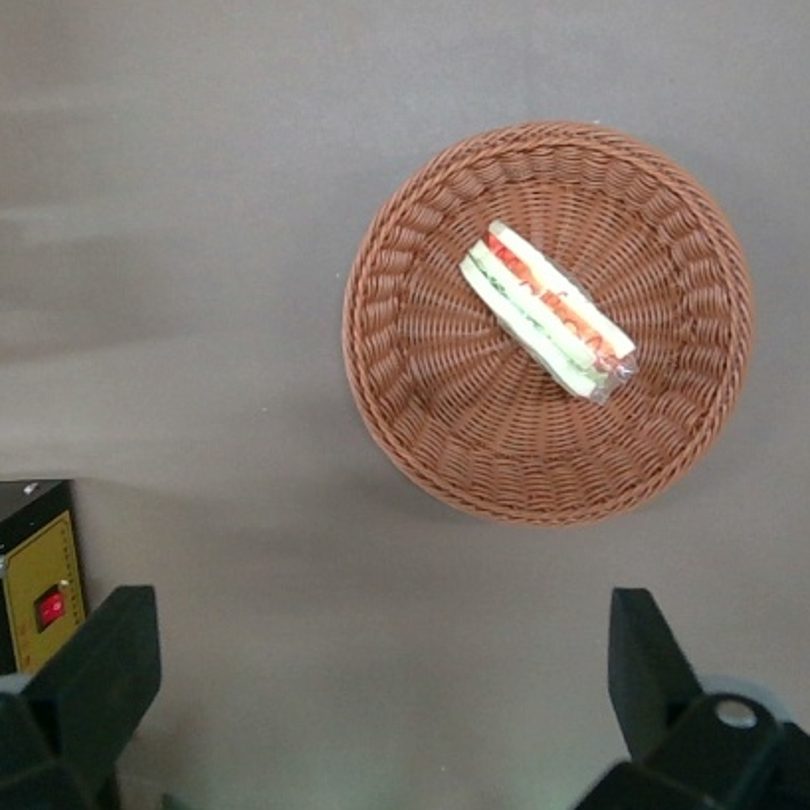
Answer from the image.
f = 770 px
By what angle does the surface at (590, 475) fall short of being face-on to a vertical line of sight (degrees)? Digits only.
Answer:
46
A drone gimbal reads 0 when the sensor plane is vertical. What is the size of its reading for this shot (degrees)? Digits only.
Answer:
76
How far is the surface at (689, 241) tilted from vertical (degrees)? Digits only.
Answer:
28
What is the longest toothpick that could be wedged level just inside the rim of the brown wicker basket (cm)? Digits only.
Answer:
27.0
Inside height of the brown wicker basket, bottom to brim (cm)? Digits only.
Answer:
4.9
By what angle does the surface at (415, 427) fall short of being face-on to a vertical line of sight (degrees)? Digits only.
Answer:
52
